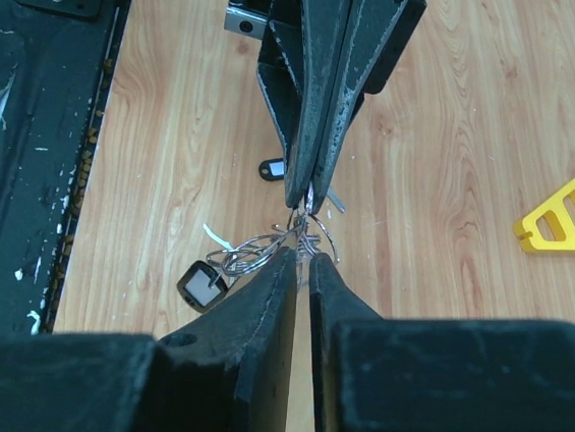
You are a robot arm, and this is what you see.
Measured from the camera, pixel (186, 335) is 82 mm away.
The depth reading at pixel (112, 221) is 368 mm.
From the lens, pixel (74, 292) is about 344 mm away.
